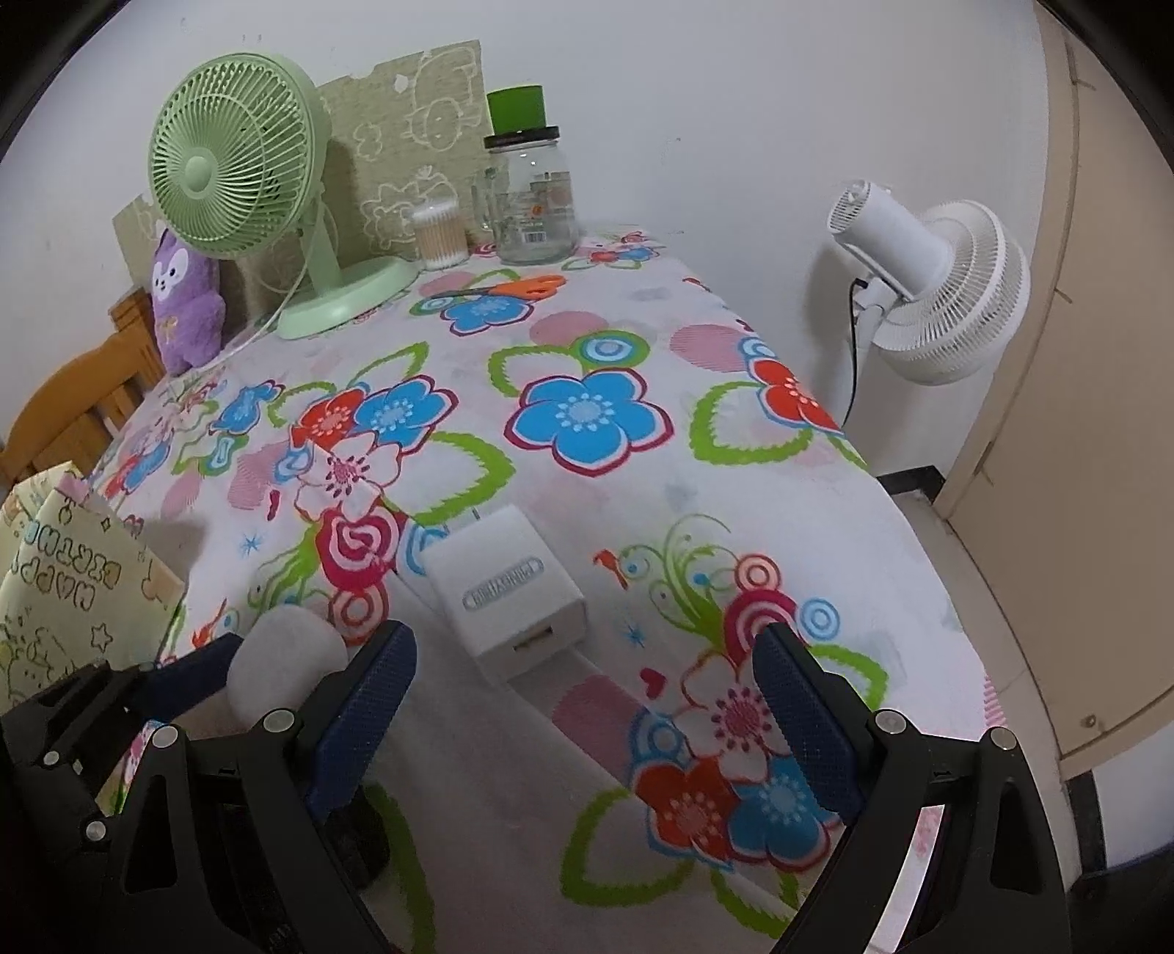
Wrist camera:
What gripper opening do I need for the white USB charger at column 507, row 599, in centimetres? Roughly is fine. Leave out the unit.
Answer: 4
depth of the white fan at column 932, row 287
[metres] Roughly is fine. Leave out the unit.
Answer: 0.38
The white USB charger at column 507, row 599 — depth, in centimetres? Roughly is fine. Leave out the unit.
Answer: 13
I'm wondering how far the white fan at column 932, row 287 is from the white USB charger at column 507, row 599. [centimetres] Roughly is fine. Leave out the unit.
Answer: 59
